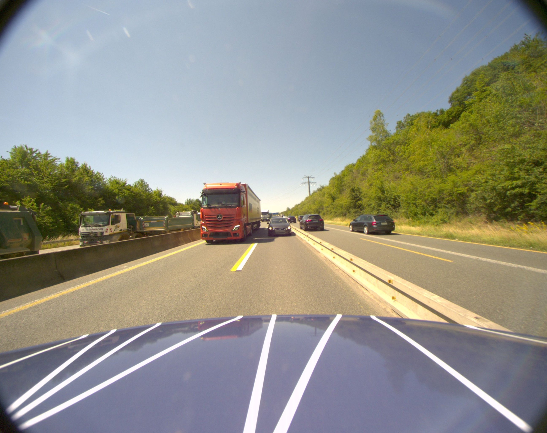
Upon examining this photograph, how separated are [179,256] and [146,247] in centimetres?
168

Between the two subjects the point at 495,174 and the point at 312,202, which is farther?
the point at 312,202

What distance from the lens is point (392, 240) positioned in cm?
1140

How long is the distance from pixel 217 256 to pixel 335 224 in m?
23.9

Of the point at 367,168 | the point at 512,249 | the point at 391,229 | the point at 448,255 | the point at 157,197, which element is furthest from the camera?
the point at 157,197

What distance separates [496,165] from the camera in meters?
11.7

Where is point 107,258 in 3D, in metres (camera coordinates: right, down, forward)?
(-5.93, 1.39, 6.82)

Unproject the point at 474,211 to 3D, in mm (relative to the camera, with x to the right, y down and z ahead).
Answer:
(13379, -497, 12837)

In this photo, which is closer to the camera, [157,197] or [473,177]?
[473,177]

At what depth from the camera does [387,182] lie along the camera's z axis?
2641 cm

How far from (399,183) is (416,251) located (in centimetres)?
1514

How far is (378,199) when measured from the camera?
23.5 metres

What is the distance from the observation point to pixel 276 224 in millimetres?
16946

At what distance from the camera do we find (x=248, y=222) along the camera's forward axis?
45.8 feet

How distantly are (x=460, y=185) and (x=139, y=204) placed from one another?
2171 inches

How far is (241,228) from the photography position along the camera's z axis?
11.4m

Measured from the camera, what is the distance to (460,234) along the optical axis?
10.6 meters

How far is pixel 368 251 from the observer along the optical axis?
27.8ft

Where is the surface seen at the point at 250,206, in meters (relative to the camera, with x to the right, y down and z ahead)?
(-1.93, -0.95, 15.63)

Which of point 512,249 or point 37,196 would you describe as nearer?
point 512,249

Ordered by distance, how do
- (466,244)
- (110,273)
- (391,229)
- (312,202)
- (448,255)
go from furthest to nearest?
1. (312,202)
2. (391,229)
3. (466,244)
4. (448,255)
5. (110,273)

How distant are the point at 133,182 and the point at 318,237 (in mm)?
51500

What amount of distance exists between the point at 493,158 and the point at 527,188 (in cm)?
262
